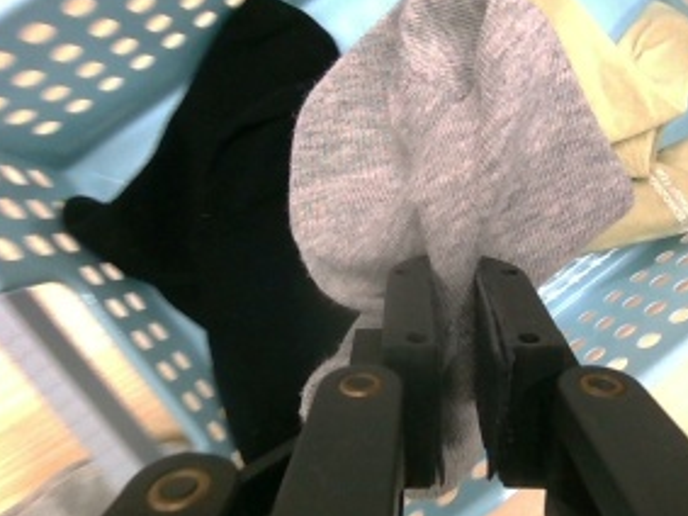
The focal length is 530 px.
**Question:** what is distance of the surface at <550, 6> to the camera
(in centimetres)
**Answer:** The surface at <550, 6> is at a depth of 22.0 cm.

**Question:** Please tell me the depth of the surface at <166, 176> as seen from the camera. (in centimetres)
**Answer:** Along the camera's viewing axis, the surface at <166, 176> is 22.0 cm out.

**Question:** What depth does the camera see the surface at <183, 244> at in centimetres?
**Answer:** The surface at <183, 244> appears at a camera distance of 22.4 cm.

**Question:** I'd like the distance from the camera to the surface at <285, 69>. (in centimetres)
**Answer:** In camera coordinates, the surface at <285, 69> has a depth of 22.6 cm.

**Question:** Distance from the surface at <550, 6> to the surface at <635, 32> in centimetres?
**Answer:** The distance from the surface at <635, 32> to the surface at <550, 6> is 4.7 cm.

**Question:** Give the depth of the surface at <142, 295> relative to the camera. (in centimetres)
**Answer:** In camera coordinates, the surface at <142, 295> has a depth of 22.7 cm.

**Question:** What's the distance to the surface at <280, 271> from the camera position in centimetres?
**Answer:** The image puts the surface at <280, 271> at a depth of 23.1 cm.

